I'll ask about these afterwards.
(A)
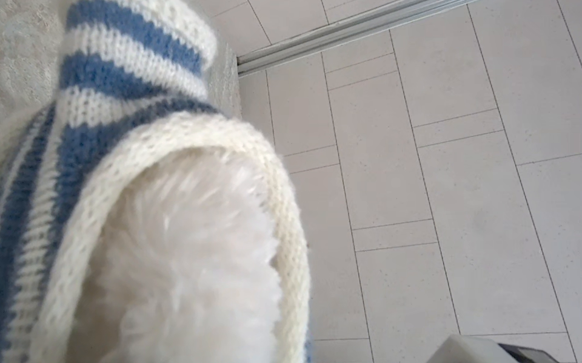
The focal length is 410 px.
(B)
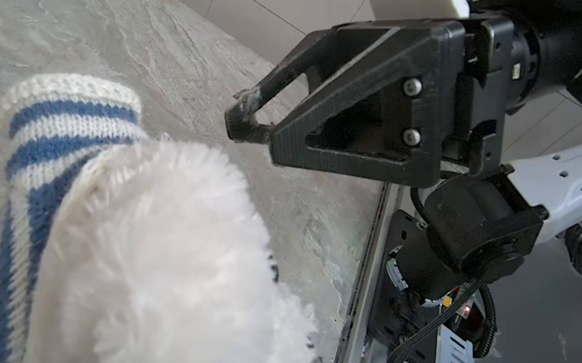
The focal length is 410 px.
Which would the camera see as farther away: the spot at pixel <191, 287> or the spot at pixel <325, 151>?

spot at pixel <325, 151>

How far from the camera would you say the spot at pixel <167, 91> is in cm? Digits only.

52.6

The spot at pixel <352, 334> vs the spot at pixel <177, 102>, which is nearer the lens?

spot at pixel <352, 334>

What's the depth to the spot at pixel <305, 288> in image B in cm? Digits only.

44.7

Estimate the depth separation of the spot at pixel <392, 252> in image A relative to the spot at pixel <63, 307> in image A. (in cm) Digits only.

70.8

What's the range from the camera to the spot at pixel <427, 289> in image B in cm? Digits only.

46.9

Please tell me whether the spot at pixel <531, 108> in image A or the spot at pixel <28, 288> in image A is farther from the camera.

spot at pixel <531, 108> in image A

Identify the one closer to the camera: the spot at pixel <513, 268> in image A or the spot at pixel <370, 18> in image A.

spot at pixel <513, 268> in image A

